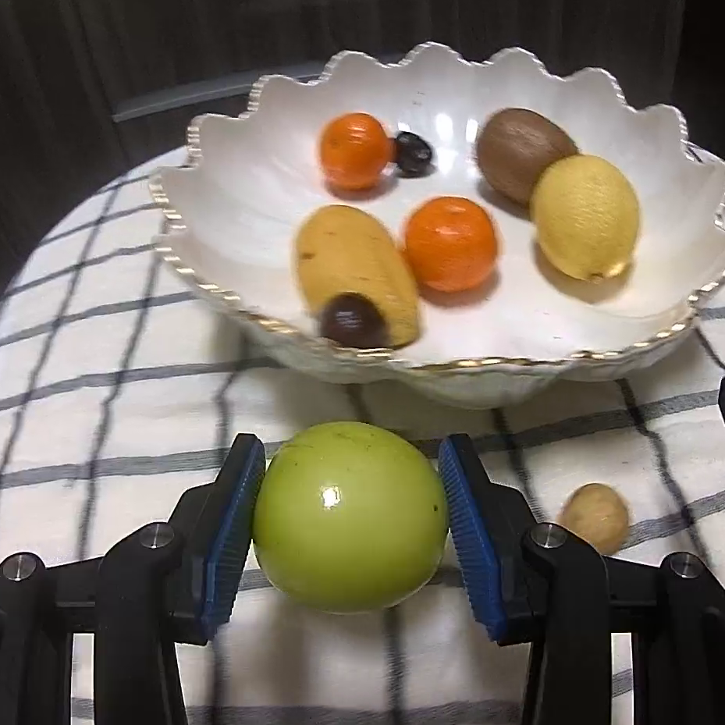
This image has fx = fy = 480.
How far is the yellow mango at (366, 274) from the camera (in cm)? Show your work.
Actual size ≈ 4.7 cm
Edge pixels: (305, 305), (404, 256)
Size in the image = √((404 - 305)² + (305 - 256)²) = 110 px
Depth = focal length · actual size / size in the image = 480 · 4.7 / 110 = 20.5 cm
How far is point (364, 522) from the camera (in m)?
0.092
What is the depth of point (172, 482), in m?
0.176
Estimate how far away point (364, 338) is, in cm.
16.6
